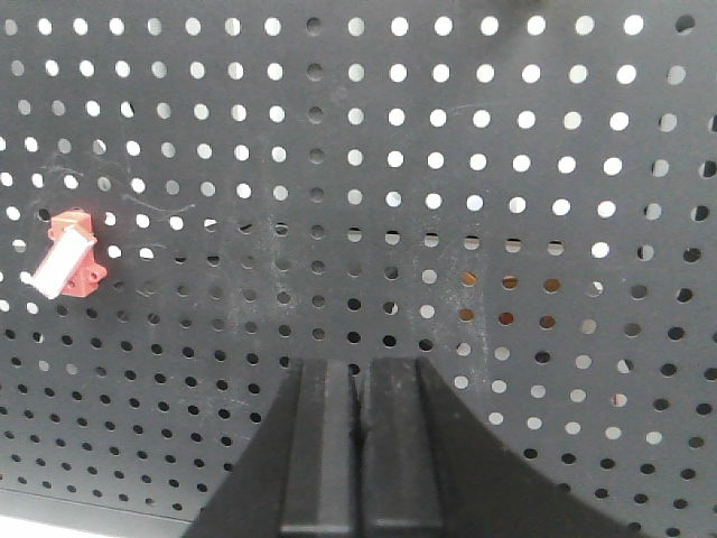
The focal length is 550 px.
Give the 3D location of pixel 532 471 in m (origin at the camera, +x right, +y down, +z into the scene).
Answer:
(0.023, 0.029, 0.076)

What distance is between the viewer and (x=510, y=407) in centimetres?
24.3

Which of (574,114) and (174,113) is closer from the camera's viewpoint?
(574,114)

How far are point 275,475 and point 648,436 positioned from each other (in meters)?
0.212

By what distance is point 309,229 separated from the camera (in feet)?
0.775

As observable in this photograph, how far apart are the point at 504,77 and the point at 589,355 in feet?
0.382

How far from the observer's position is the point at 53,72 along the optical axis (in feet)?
0.781

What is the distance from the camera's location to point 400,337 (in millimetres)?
243

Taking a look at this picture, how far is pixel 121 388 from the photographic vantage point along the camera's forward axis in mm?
284

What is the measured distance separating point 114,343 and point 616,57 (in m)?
0.250

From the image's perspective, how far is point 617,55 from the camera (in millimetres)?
193

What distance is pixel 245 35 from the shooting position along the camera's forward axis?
0.216 meters

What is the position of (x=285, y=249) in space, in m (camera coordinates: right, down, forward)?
(-0.032, -0.001, 0.242)

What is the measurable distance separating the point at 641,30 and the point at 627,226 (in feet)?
0.226

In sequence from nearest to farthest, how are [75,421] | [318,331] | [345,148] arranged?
[345,148] < [318,331] < [75,421]

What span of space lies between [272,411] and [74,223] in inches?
7.60

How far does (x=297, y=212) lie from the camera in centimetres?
23.5

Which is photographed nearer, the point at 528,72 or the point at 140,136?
the point at 528,72

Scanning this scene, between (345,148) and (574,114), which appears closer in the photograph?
(574,114)

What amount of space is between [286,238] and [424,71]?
89 millimetres

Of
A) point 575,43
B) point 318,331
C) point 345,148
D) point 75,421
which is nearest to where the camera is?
point 575,43

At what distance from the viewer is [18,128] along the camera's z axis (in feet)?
0.820

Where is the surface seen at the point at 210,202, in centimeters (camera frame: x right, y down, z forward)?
(-6.4, -2.2, 24.1)
